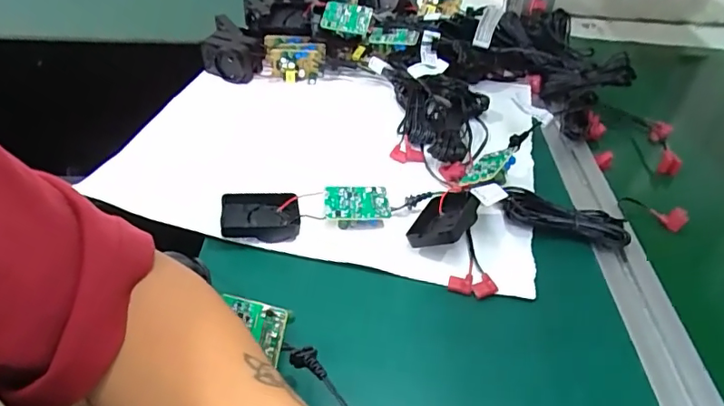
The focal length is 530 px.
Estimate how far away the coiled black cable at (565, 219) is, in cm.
40.8
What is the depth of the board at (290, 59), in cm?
58.9
